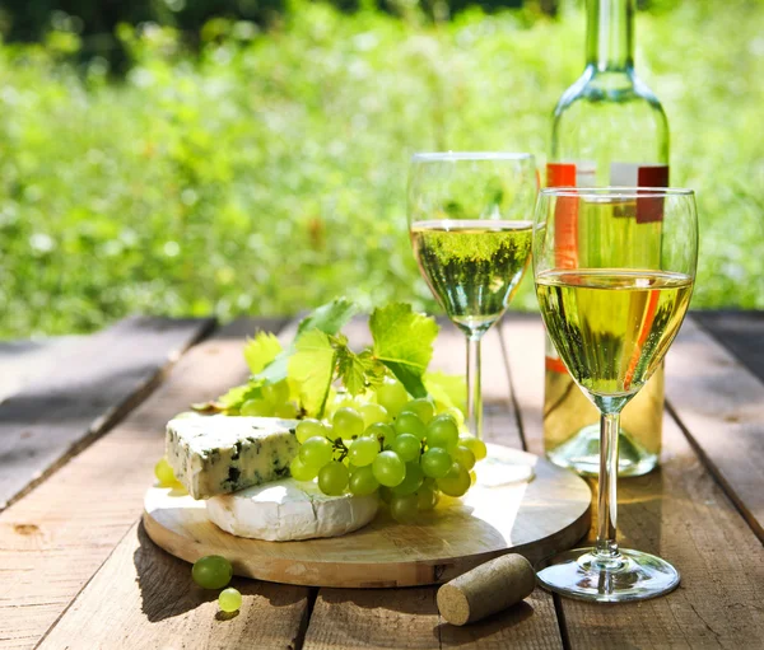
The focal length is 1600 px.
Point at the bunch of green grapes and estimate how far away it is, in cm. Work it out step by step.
Pixel: (390, 452)
Opposite edges: (301, 444), (484, 457)
Size in the image = √((484 - 301)² + (457 - 444)²) = 183 px
Physical size ≈ 8.6 cm
Depth = focal length × physical size / size in the image = 1600 × 8.6 / 183 = 75.2 cm
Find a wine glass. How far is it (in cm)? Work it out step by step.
Pixel: (614, 344)
Opposite edges: (606, 599), (614, 187)
Size in the image = √((614 - 606)² + (599 - 187)²) = 412 px
Physical size ≈ 17.7 cm
Depth = focal length × physical size / size in the image = 1600 × 17.7 / 412 = 68.7 cm
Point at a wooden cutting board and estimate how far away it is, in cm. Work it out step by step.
Pixel: (389, 541)
Opposite edges: (159, 545), (587, 518)
Size in the image = √((587 - 159)² + (545 - 518)²) = 429 px
Physical size ≈ 19.7 cm
Depth = focal length × physical size / size in the image = 1600 × 19.7 / 429 = 73.5 cm
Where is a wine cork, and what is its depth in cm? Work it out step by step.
Pixel: (487, 589)
Opposite edges: (439, 609), (532, 567)
Size in the image = √((532 - 439)² + (609 - 567)²) = 102 px
Physical size ≈ 4.2 cm
Depth = focal length × physical size / size in the image = 1600 × 4.2 / 102 = 65.9 cm
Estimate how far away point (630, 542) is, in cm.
75.9
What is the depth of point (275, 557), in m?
0.706
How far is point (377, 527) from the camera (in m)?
0.751
